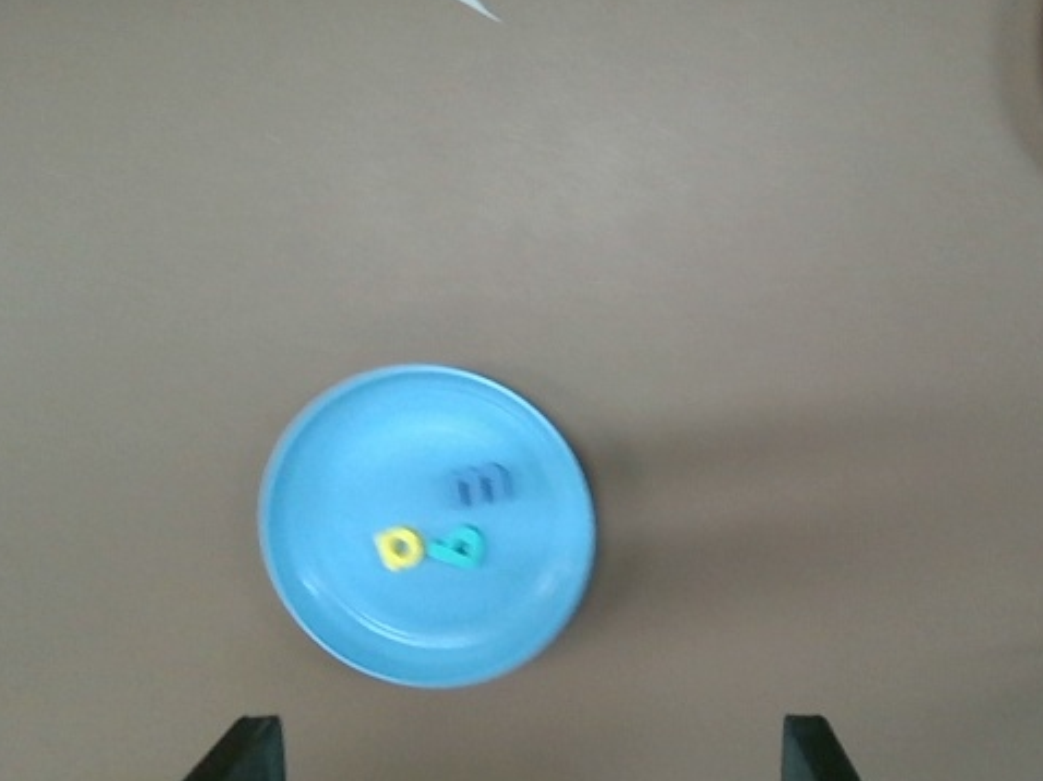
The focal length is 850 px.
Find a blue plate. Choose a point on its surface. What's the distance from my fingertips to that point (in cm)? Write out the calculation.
Where the fingertips would meet: at (536, 735), depth ≈ 16.4 cm
Blue plate: at (424, 509), depth ≈ 52.2 cm
Ahead = object depth − fingertip depth = 52.2 − 16.4 = 35.8 cm
Right of the fingertips ≈ -9.1 cm
Down from the fingertips ≈ -0.4 cm
Total distance = √(ahead² + right² + down²) = √(35.8² + (-9.1)² + (-0.4)²) = 36.9 cm
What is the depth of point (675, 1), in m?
0.485
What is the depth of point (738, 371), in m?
0.515
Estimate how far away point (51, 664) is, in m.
0.542
